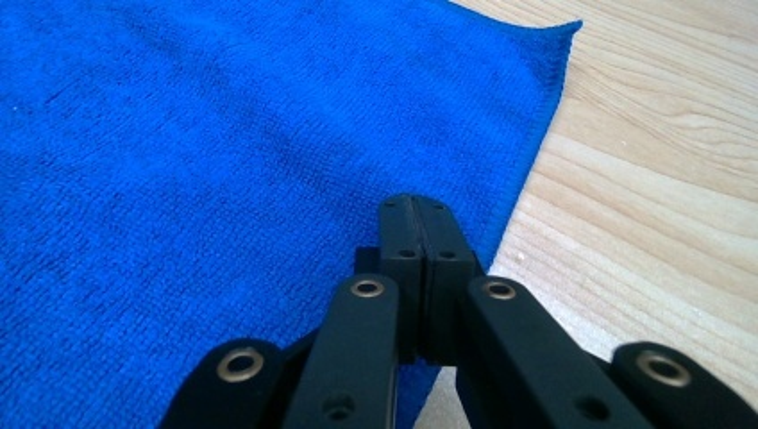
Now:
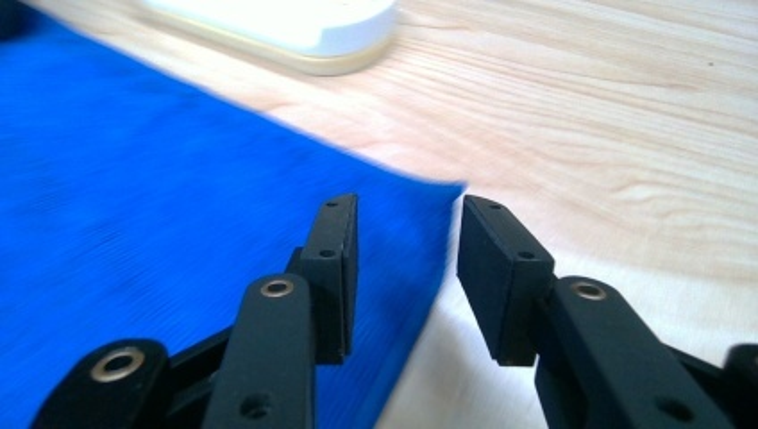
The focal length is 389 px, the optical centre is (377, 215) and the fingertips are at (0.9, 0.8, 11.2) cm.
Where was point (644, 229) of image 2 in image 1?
[695, 153]
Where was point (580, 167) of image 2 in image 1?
[638, 90]
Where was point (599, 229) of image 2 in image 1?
[653, 146]
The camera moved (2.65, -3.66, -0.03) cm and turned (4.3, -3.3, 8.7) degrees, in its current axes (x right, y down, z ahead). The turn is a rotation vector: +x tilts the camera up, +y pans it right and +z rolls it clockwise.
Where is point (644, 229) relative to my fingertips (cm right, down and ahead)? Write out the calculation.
In image 1: (695, 153)
Lens distortion: small
With the camera's turn undone = (695, 153) rotated by (-4.3, 3.3, -8.7) degrees = (718, 130)
Disparity in y = 130 − 229 = -99 px
Pixels from centre = 130 − 215 = -85 px
Depth = (focal length × move down − pixels from centre × move ahead) ÷ disparity = (389 × (-3.66) − (-85) × (-0.03)) ÷ (-99) = (-1423.74 − 2.55) ÷ (-99) = -1426.29 ÷ (-99) = 14.4 cm
Right of the camera = (x − centre x) × depth ÷ focal length = (644 − 377) × 14.4 ÷ 389 = 9.9 cm
Down from the camera = (y − centre y) × depth ÷ focal length = (229 − 215) × 14.4 ÷ 389 = 0.5 cm
Offset = (right, down, depth) − fingertips = (9.9, 0.5, 14.4) − (0.9, 0.8, 11.2) = (9.0, -0.3, 3.2) cm
Between the fingers? no
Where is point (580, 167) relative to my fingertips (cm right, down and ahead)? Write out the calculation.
In image 1: (638, 90)
Lens distortion: small
With the camera's turn undone = (638, 90) rotated by (-4.3, 3.3, -8.7) degrees = (644, 77)
Disparity in y = 77 − 167 = -90 px
Pixels from centre = 77 − 215 = -138 px
Depth = (focal length × move down − pixels from centre × move ahead) ÷ disparity = (389 × (-3.66) − (-138) × (-0.03)) ÷ (-90) = (-1423.74 − 4.14) ÷ (-90) = -1427.88 ÷ (-90) = 15.9 cm
Right of the camera = (x − centre x) × depth ÷ focal length = (580 − 377) × 15.9 ÷ 389 = 8.3 cm
Down from the camera = (y − centre y) × depth ÷ focal length = (167 − 215) × 15.9 ÷ 389 = -2.0 cm
Offset = (right, down, depth) − fingertips = (8.3, -2.0, 15.9) − (0.9, 0.8, 11.2) = (7.4, -2.8, 4.7) cm
Between the fingers? no
